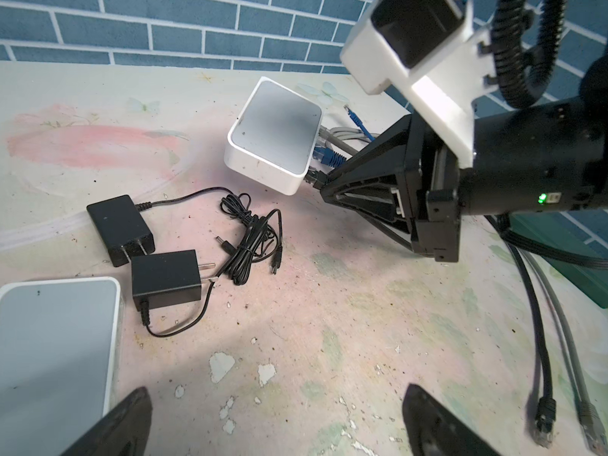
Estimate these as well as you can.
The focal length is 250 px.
Prompt: For a two-finger grasp, how wide is the small white switch @ (271, 134)?
Response: 2.8 in

Prompt: i need the depth for the small white switch @ (271, 134)
Response: 8.7 in

Prompt: How far does the bench @ (334, 323) lie from the point of view of this shot?
Response: 9.4 in

